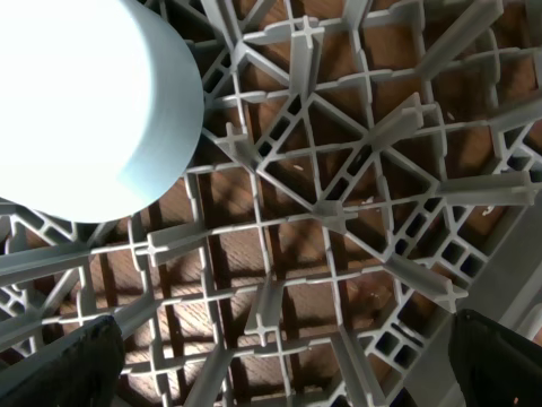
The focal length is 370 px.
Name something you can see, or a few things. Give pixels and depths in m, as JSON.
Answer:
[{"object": "grey lattice dish rack", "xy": [367, 170], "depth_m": 0.223}, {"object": "glossy light blue bowl", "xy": [52, 103], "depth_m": 0.144}]

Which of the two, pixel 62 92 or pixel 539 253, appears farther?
pixel 539 253

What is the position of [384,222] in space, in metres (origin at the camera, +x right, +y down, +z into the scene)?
(0.068, 0.011, 0.217)

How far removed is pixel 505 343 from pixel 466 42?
0.488 ft

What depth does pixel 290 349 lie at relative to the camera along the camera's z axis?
21.0 centimetres

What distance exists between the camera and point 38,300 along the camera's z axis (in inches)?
9.04

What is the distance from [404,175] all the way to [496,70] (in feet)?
0.259

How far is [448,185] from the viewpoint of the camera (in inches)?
8.11

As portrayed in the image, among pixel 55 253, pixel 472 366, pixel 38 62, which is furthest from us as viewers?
pixel 55 253

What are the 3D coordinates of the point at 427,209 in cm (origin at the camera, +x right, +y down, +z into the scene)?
(9.5, 0.4, 22.0)

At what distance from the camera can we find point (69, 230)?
227 millimetres

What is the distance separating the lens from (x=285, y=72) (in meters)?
0.221

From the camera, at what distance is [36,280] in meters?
0.234

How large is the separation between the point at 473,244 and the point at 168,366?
0.202 meters

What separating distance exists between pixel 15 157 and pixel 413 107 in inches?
6.18

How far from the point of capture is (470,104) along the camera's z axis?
0.224 m

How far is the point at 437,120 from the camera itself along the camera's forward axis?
0.210 meters
